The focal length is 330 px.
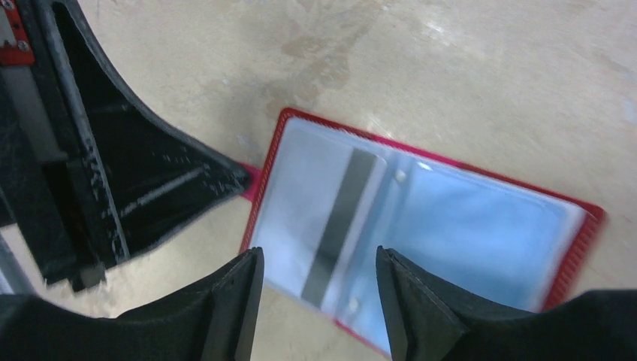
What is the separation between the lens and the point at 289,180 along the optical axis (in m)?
0.183

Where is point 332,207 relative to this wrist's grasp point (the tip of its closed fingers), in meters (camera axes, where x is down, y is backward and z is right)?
(-0.014, -0.023, 0.006)

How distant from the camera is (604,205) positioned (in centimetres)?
13.0

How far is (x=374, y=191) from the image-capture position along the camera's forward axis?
16.3cm

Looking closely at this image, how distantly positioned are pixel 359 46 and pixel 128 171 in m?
0.126

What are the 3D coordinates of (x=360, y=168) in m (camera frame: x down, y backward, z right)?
(-0.008, -0.165, 0.018)

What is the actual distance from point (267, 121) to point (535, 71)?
13.9cm

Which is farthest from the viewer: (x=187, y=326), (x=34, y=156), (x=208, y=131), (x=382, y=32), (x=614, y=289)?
(x=208, y=131)

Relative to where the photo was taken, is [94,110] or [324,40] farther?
[324,40]

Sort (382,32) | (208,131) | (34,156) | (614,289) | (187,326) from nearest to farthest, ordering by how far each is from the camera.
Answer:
1. (187,326)
2. (34,156)
3. (614,289)
4. (382,32)
5. (208,131)

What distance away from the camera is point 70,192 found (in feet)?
0.359

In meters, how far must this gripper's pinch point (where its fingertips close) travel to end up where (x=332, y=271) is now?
0.031

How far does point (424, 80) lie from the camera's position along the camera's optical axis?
159 millimetres

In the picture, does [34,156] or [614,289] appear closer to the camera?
[34,156]

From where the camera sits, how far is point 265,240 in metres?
0.191

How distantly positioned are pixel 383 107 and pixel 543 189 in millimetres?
82

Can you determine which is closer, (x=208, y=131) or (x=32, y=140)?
(x=32, y=140)

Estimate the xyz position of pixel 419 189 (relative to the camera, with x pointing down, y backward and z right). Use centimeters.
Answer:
(0.2, -15.9, 4.6)

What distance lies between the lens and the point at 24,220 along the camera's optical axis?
96mm

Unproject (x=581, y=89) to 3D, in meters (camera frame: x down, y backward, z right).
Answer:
(-0.039, -0.132, 0.106)

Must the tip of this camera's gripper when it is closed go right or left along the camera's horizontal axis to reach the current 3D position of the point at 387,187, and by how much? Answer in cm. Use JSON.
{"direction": "right", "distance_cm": 3.3}

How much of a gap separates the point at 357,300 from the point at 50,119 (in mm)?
145

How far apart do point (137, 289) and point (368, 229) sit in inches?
7.93

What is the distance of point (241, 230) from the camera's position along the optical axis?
0.209m

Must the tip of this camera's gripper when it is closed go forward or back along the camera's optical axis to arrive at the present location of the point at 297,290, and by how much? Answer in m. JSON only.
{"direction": "forward", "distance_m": 0.034}

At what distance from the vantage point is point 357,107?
0.174 meters

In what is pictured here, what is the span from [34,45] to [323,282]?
0.484 feet
